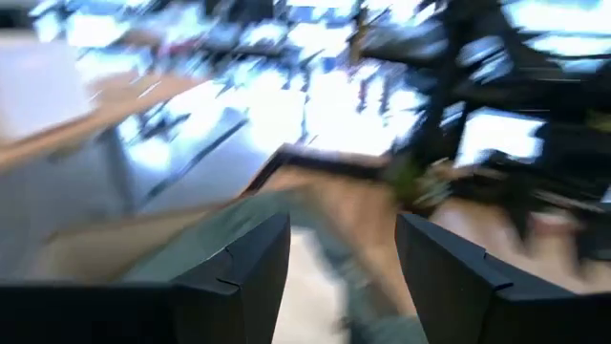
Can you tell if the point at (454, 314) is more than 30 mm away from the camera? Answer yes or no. Yes
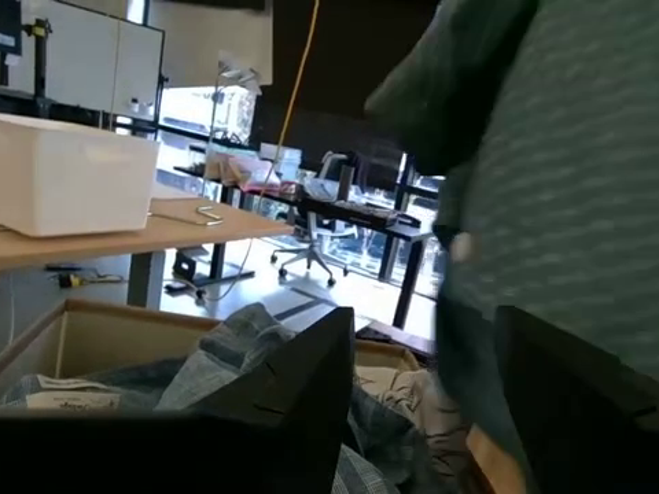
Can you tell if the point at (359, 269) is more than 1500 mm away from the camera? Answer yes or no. Yes
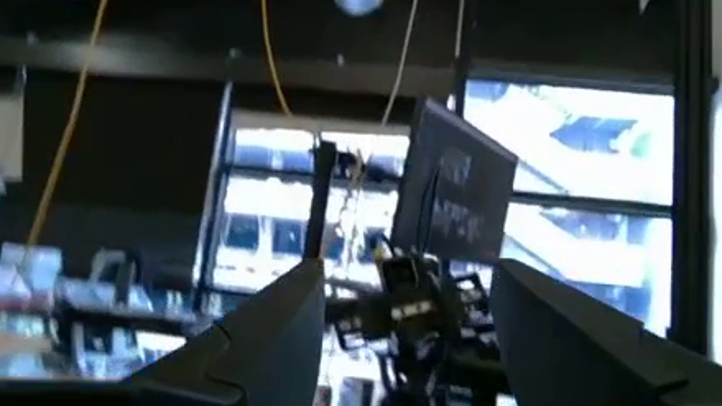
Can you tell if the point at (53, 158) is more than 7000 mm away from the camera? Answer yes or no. No
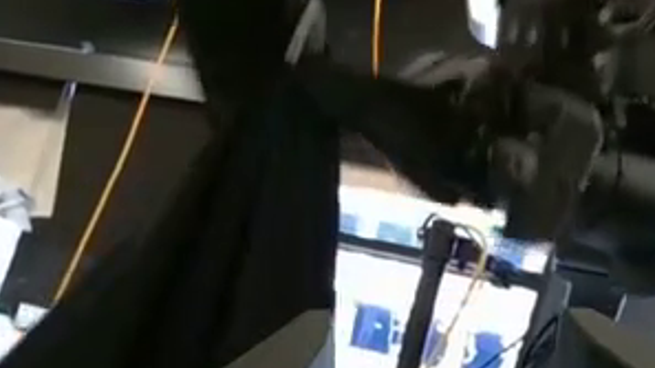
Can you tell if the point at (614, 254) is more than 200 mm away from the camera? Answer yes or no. Yes
